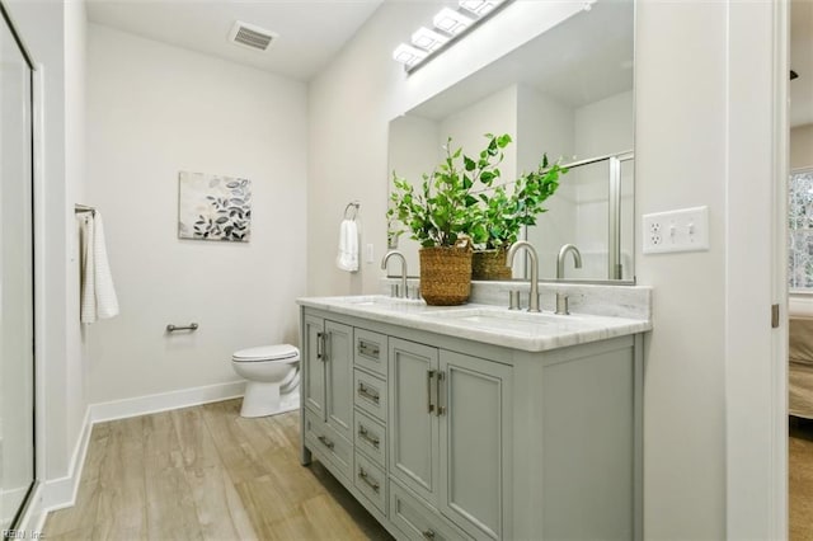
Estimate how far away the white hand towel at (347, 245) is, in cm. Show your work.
Endpoints: (348, 219), (347, 272)
Real size ≈ 34.8 cm
Apparent size = √((348 - 347)² + (272 - 219)²) = 53 px
Focal length ≈ 410 px
Distance = focal length × real size / apparent size = 410 × 34.8 / 53 = 269.2 cm
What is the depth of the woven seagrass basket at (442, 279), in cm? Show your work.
Endpoints: (445, 247), (445, 306)
Real size ≈ 24.9 cm
Apparent size = 306 - 247 = 59 px
Distance = focal length × real size / apparent size = 410 × 24.9 / 59 = 173.0 cm
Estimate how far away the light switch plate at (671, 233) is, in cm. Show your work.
Endpoints: (641, 232), (708, 228)
Real size ≈ 18.9 cm
Apparent size = √((708 - 641)² + (232 - 228)²) = 67 px
Distance = focal length × real size / apparent size = 410 × 18.9 / 67 = 115.7 cm
